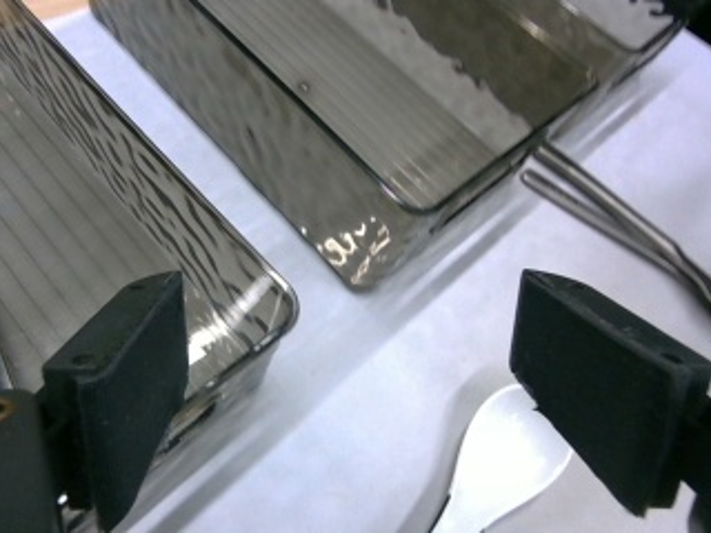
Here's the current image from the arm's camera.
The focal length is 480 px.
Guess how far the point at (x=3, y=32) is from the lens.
8.6in
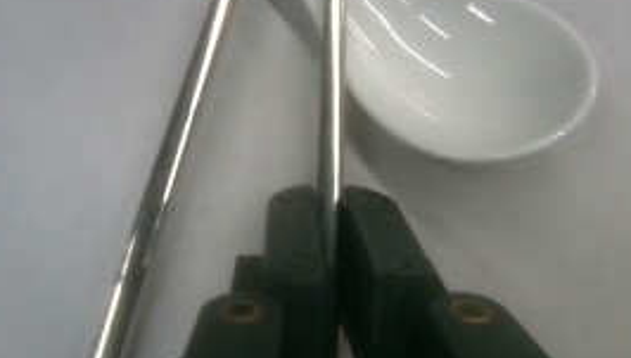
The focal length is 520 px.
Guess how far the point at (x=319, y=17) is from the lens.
4.3in
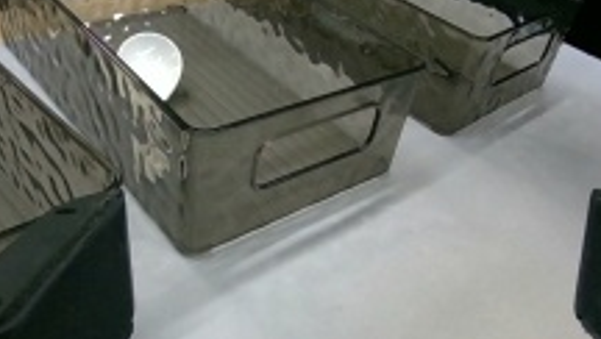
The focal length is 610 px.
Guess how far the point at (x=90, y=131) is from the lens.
13.6in
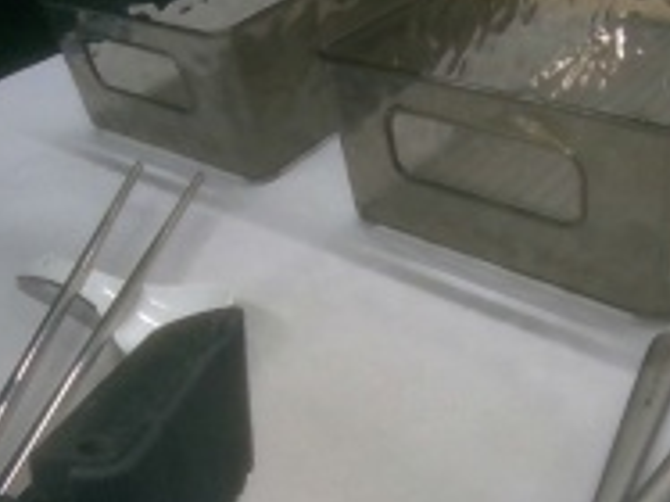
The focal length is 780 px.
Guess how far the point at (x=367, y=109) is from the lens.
12.0in
